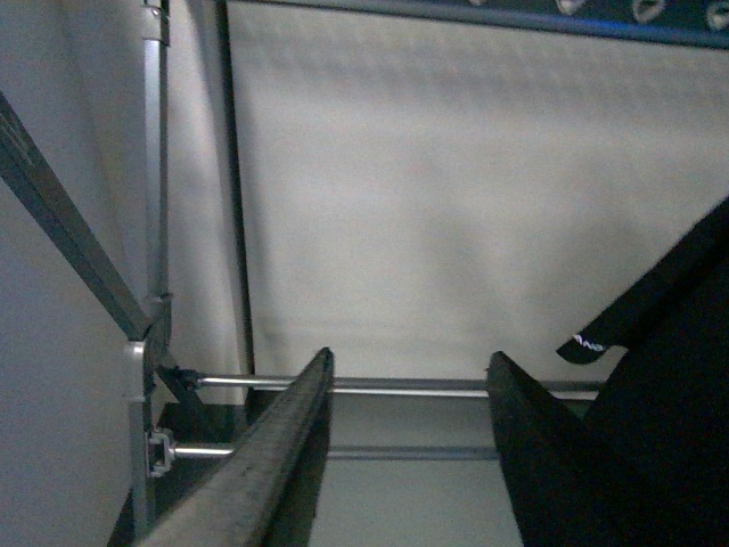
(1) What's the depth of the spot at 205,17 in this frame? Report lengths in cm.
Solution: I'd estimate 85.8 centimetres.
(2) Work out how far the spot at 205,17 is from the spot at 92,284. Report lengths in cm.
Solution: Around 57.8 centimetres, point to point.
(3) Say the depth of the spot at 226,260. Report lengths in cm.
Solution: Its depth is about 118.8 centimetres.
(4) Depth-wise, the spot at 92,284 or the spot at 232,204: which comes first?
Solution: the spot at 92,284
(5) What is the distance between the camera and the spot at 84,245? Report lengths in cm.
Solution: It's roughly 52.7 centimetres from the lens.
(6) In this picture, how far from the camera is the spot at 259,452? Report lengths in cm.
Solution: 6.7 centimetres.
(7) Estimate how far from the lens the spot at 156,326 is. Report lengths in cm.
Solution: Roughly 79.8 centimetres from the viewpoint.
